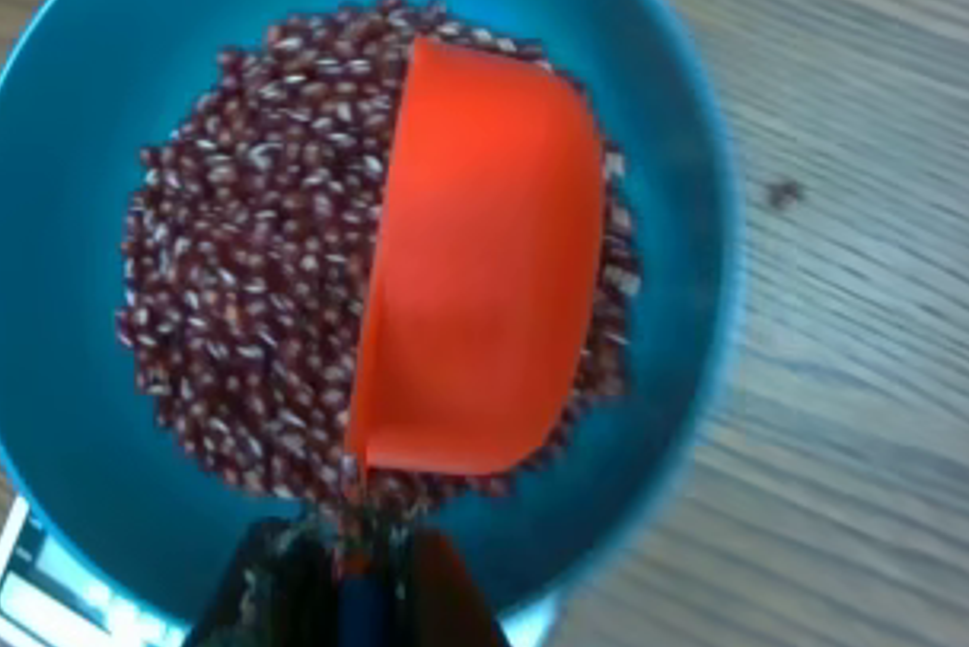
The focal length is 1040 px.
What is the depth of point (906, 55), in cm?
28.6
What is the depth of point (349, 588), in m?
0.080
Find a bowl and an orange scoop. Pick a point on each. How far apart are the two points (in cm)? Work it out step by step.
Bowl: at (58, 138), depth: about 25.5 cm
Orange scoop: at (479, 262), depth: about 12.4 cm
Offset in the image plane: about 9.4 cm
Depth offset = 25.5 - 12.4 = 13.1 cm
Distance = sqrt(offset in the image plane^2 + depth offset^2) = sqrt(9.4^2 + 13.1^2) = 16.1 cm
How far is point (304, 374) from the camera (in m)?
0.254
